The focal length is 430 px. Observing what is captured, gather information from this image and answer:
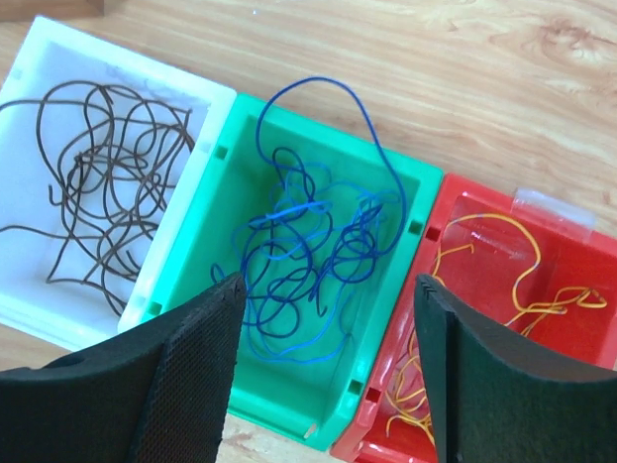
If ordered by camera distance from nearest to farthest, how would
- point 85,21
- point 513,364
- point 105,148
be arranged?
1. point 513,364
2. point 105,148
3. point 85,21

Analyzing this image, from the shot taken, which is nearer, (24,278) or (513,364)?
(513,364)

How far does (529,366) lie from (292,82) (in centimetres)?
28.5

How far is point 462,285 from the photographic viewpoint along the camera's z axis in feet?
0.955

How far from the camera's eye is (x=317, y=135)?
23.0 cm

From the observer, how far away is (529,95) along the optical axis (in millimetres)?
300

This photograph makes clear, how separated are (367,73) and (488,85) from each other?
90 millimetres

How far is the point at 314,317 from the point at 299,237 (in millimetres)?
57

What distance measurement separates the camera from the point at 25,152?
26.4 cm

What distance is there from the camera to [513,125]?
30.0 centimetres

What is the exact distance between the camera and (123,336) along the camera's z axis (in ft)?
0.302

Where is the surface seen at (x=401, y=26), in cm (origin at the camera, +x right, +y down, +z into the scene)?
(7.0, -15.4, 31.1)

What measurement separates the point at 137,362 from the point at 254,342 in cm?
23.2

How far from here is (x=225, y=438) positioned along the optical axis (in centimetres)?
30.1

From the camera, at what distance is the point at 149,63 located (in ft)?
0.790

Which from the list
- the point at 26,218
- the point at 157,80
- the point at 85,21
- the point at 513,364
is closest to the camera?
the point at 513,364

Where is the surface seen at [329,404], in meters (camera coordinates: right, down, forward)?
(0.013, 0.102, 0.253)

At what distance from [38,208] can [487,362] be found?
0.979 feet

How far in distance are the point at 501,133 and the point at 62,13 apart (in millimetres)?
330

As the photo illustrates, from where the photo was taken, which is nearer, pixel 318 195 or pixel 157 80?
pixel 157 80

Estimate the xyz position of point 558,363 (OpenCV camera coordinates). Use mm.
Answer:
(43, 23, 69)

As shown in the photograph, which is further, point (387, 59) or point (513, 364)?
point (387, 59)

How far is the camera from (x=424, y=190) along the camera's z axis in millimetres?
224
